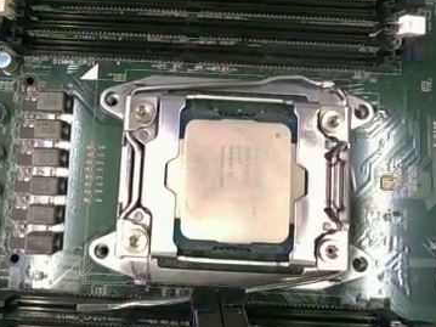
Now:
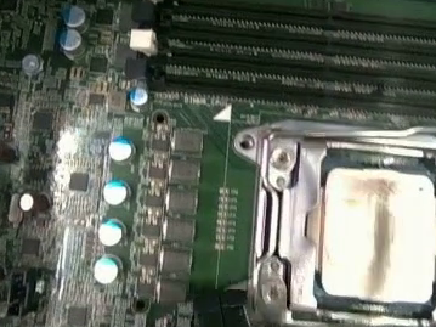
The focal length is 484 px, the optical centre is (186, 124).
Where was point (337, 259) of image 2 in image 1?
[195, 206]
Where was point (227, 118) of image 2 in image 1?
[94, 77]
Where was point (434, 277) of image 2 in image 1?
[291, 219]
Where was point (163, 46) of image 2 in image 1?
[20, 10]
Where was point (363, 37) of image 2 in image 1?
out of view
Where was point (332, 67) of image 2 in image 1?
[196, 22]
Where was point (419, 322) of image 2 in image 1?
[277, 263]
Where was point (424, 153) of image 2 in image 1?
[283, 101]
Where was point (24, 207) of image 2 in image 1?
out of view
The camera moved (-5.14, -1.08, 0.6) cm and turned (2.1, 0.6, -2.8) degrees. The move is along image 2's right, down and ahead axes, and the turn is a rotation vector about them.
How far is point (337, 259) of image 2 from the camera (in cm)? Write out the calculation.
In image 1: (195, 206)
Lens distortion: small
Without the rotation = (195, 206) rotated by (-2.1, -0.6, 2.8) degrees = (185, 225)
Parallax in x = 185 - 337 = -152 px
Pixels from centre = 185 - 186 = -1 px
Depth = (focal length * move right - pixels from centre * move ahead) / parallax = (484 * (-5.14) - (-1) * 0.6) / (-152) = (-2487.76 - (-0.6)) / (-152) = -2487.16 / (-152) = 16.4 cm
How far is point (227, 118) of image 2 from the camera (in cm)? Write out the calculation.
In image 1: (94, 77)
Lens distortion: small
Without the rotation = (94, 77) rotated by (-2.1, -0.6, 2.8) degrees = (91, 90)
Parallax in x = 91 - 227 = -136 px
Pixels from centre = 91 - 186 = -95 px
Depth = (focal length * move right - pixels from centre * move ahead) / parallax = (484 * (-5.14) - (-95) * 0.6) / (-136) = (-2487.76 - (-57)) / (-136) = -2430.76 / (-136) = 17.9 cm
